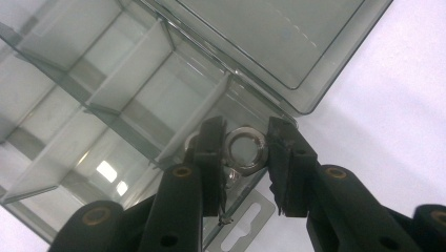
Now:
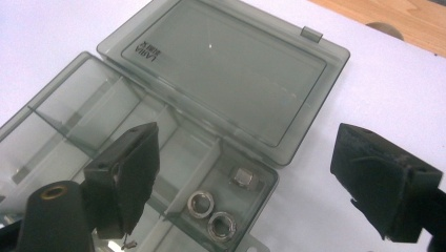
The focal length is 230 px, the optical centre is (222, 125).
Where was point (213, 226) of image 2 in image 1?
hidden
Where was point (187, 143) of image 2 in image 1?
[184, 73]
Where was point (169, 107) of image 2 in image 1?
[164, 22]
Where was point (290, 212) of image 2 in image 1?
hidden
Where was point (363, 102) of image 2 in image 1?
[405, 44]
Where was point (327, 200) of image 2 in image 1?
[339, 154]
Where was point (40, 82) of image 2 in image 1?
out of view
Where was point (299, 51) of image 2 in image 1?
out of view
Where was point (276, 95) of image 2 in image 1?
[301, 21]
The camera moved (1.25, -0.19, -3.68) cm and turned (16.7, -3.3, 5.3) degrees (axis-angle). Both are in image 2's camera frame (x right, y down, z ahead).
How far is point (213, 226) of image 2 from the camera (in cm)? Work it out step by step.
In image 1: hidden, so can't triangulate
Depth ≈ 17.9 cm
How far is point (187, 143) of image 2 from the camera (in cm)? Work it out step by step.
In image 1: (184, 73)
Lens distortion: small
With the camera's turn undone = (184, 73) rotated by (-16.7, 3.3, -5.3) degrees = (197, 144)
Shift in x = 197 - 187 = 10 px
Pixels from centre = 197 - 222 = -25 px
Depth = (focal length * move right - pixels from centre * move ahead) / shift = (230 * 1.25 - (-25) * (-3.68)) / 10 = (287.5 - 92) / 10 = 195.5 / 10 = 19.6 cm
